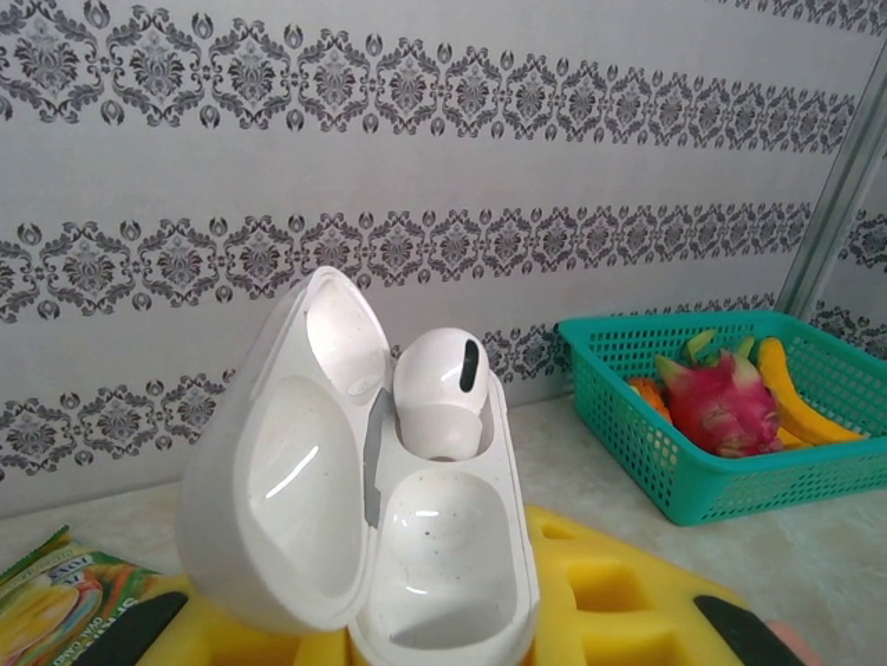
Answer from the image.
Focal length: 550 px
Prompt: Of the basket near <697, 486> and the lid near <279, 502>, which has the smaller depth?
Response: The lid sits closer.

